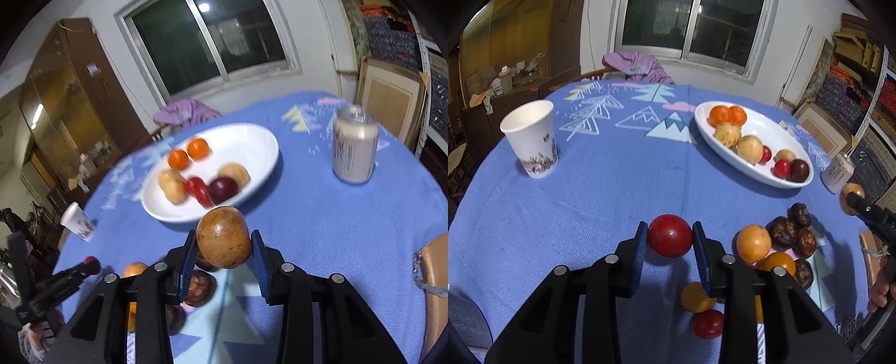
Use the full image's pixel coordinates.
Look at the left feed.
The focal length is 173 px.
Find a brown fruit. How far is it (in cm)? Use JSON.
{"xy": [224, 238], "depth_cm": 10.3}
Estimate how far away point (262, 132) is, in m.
0.300
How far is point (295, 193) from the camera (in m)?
0.218
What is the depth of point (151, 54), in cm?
102.9
